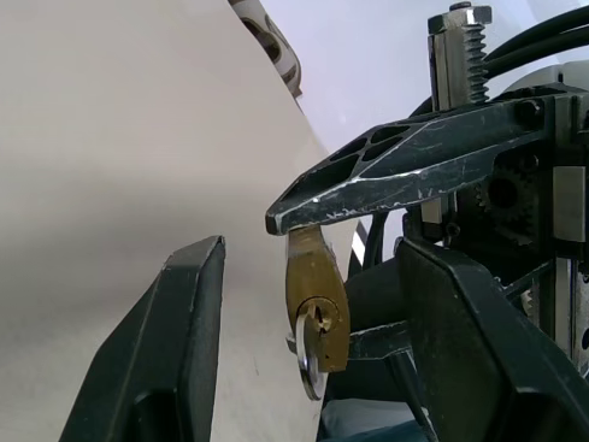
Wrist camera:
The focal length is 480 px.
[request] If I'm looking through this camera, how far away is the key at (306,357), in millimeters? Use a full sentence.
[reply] The key at (306,357) has a depth from the camera of 96 mm.
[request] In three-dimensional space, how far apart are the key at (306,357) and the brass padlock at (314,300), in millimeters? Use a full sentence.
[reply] The brass padlock at (314,300) lies at a distance from the key at (306,357) of about 12 mm.
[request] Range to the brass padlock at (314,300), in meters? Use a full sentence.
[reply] In this image, the depth of the brass padlock at (314,300) is roughly 0.095 m.
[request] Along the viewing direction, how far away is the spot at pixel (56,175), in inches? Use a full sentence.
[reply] From where the picture was taken, the spot at pixel (56,175) is about 9.3 in away.
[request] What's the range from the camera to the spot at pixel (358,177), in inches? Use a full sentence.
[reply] The camera sees the spot at pixel (358,177) at a depth of 3.7 in.
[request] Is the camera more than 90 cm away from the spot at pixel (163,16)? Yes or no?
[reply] No.
